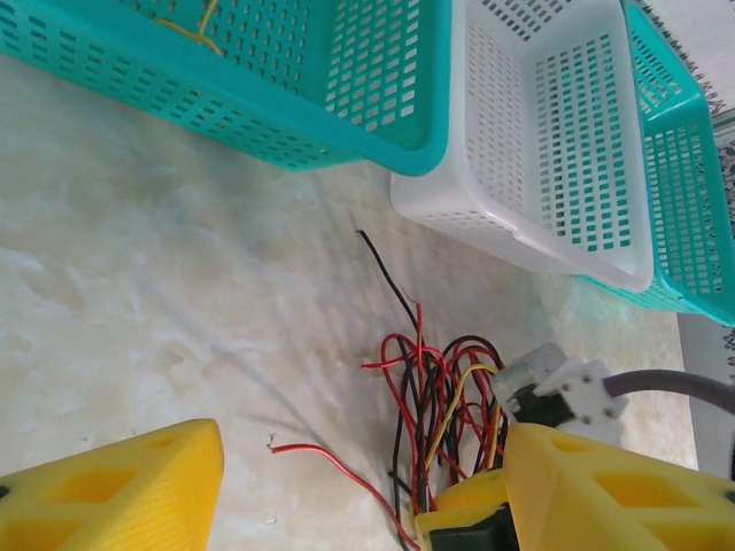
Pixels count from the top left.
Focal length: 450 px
Operator: From the wrist cam's point of view, where is the teal basket located at [317, 83] relative to the gripper's aim, horizontally and vertically? Spell it out.
Robot: three centimetres to the left, six centimetres up
Operator: I want to know how far the teal basket located at [317, 83] is from the camera. Spell it out.
Robot: thirty-three centimetres
